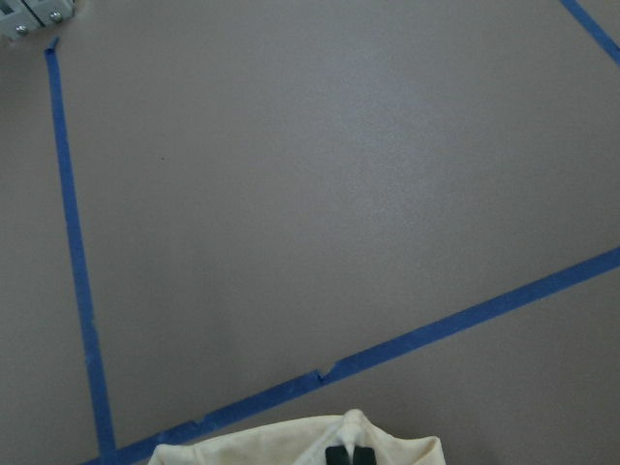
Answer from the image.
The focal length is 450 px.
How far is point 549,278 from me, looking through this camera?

0.256 meters

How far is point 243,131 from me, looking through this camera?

0.331 meters

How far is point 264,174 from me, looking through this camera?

0.313 meters

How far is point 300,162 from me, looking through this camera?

0.312 meters

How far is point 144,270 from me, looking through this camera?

0.297 meters

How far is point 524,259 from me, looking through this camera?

0.262 meters

